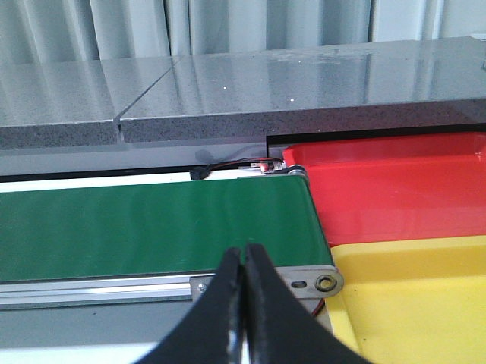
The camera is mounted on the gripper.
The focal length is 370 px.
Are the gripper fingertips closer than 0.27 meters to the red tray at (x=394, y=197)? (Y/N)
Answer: N
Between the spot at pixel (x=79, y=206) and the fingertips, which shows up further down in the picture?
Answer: the fingertips
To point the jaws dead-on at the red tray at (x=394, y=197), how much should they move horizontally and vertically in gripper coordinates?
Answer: right: 0.195 meters, then down: 0.125 meters
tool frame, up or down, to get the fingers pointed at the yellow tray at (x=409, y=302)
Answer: down
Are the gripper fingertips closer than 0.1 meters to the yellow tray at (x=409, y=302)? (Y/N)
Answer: N
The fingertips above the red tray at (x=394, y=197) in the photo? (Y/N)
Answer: N
